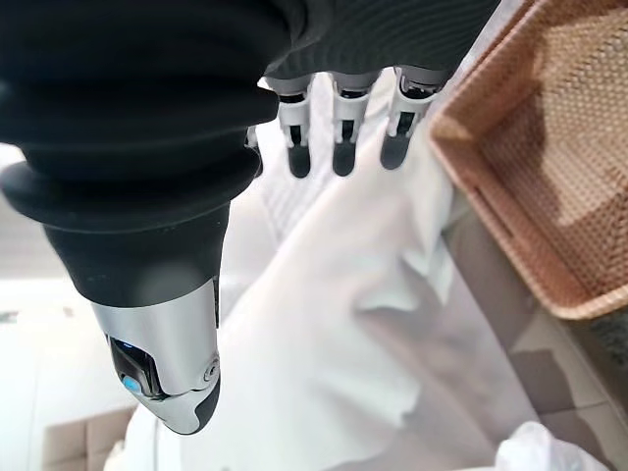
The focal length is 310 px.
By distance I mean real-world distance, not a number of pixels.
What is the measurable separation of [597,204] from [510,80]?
0.179m

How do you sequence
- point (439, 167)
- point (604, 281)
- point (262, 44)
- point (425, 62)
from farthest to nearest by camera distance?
point (439, 167), point (604, 281), point (425, 62), point (262, 44)

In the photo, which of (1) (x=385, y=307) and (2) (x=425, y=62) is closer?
(2) (x=425, y=62)

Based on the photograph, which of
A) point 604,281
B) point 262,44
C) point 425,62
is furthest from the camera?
point 604,281

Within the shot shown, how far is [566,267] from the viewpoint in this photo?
0.349 m

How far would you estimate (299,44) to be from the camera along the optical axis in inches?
2.84

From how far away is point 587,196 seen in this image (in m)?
0.341

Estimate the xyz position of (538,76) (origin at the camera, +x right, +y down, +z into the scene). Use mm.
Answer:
(291, -216, 379)

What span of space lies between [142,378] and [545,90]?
0.512m

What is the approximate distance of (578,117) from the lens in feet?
1.164

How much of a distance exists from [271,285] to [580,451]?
362 millimetres

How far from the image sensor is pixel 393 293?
14.51 inches

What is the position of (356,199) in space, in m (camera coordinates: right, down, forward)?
(0.076, -0.071, 0.425)

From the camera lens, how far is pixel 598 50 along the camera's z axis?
13.15 inches

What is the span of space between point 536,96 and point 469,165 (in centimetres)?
11.0

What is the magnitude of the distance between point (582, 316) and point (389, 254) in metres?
0.186

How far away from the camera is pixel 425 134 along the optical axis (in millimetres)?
451

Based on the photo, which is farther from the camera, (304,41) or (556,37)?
(556,37)

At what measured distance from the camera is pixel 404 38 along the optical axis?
3.29 inches

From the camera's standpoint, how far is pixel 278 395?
374mm

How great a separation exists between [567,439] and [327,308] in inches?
10.35

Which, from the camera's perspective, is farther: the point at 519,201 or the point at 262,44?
the point at 519,201

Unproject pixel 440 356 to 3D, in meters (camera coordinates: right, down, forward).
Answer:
(0.157, 0.120, 0.350)
